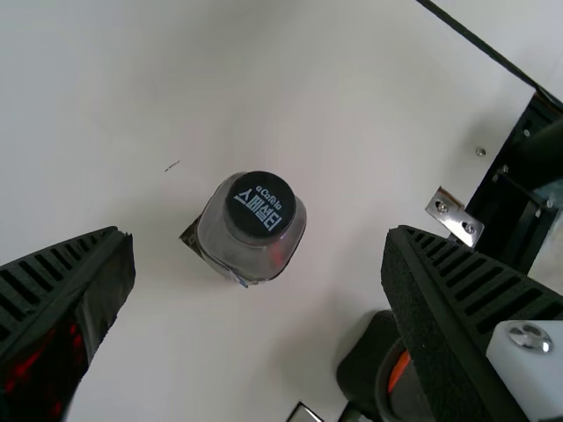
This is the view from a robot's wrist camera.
Looking at the gripper camera image, is the round dark cap located at (260, 200) narrower than 2 cm? Return a boolean. False
The location of the bottle located at (252, 220): how do I move the round dark cap located at (260, 200) there, using the camera's left/right, up/down and forward/back? In centimetres, please. A rough figure will do. Count left and up and forward as positive. (0, -1, 0)
